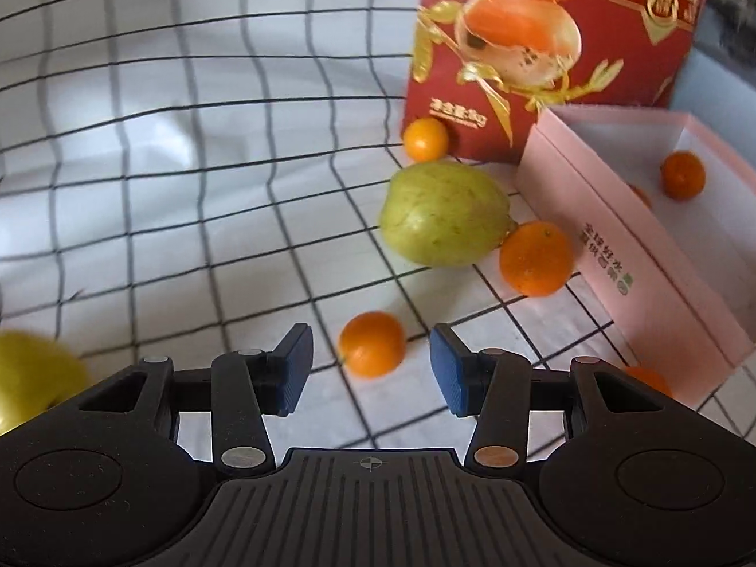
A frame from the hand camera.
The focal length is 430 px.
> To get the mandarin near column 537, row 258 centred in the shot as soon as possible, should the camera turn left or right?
right
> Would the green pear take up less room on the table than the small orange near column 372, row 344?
no
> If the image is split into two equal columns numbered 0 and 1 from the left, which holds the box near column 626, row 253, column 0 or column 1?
column 1
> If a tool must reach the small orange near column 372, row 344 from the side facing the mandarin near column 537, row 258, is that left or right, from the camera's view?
right
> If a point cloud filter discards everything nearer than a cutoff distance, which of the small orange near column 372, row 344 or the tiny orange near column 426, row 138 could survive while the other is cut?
the tiny orange
